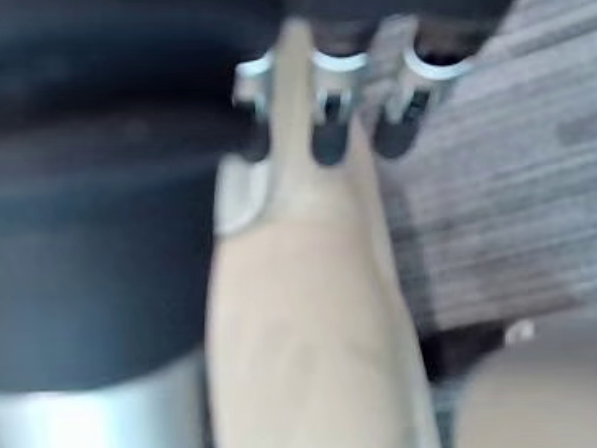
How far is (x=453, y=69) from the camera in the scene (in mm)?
135

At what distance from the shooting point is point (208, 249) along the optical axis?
6.3cm

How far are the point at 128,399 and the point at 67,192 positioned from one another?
2.6 cm

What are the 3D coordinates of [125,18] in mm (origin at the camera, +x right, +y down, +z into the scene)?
(-16, -19, 45)

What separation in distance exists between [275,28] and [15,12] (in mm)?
28

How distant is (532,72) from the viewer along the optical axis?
0.613 meters

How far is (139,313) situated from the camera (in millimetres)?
55

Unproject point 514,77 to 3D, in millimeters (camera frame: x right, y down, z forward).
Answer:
(250, -169, 619)

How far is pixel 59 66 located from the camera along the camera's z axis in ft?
0.149

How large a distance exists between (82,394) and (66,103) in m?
0.032

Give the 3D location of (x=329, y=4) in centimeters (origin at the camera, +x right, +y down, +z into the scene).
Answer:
(0.4, -3.2, 7.6)

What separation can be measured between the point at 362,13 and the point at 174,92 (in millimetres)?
41

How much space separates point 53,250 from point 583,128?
2.058ft

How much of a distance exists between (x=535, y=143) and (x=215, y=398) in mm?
494

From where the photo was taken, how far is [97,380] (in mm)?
54

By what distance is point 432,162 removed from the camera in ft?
2.035

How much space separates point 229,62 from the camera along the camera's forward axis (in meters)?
0.055

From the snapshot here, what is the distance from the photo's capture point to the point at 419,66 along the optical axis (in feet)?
0.436
